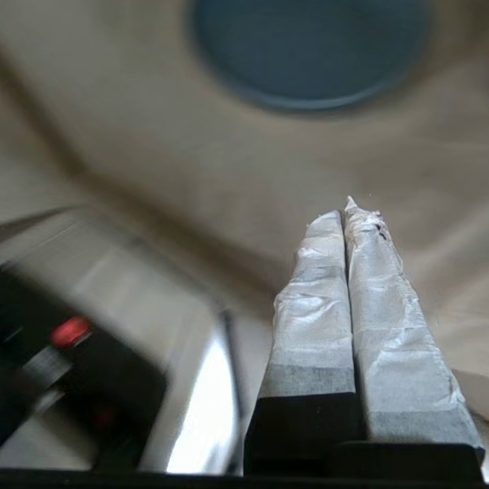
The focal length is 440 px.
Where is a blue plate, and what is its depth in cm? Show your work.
Position in the image: (310, 48)
Opposite edges: (200, 56), (420, 56)
Span in pixels = 420 − 200 = 220 px
Actual span ≈ 18.2 cm
Distance = focal length × actual span ÷ span in pixels = 440 × 18.2 ÷ 220 = 36.4 cm
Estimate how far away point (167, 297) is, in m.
0.538
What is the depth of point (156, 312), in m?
0.523
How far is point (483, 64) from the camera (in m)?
0.333
